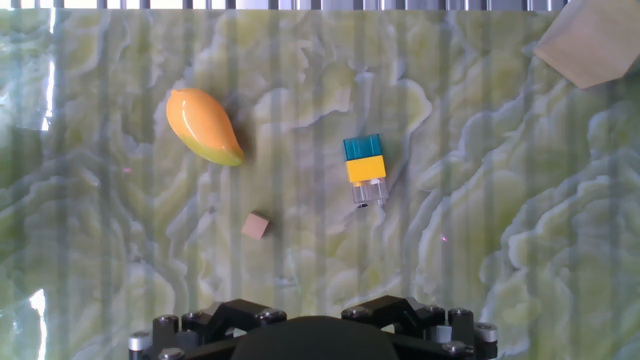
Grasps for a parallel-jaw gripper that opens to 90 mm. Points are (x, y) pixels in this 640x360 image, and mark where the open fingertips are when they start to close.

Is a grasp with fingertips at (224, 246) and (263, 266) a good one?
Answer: No

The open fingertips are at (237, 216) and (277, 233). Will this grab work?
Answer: Yes

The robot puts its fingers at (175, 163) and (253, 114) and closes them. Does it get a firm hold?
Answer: Yes

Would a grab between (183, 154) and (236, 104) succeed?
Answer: Yes

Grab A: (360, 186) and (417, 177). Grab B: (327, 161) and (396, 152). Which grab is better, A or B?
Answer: B

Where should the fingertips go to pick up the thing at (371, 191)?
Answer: [[335, 174], [392, 166]]

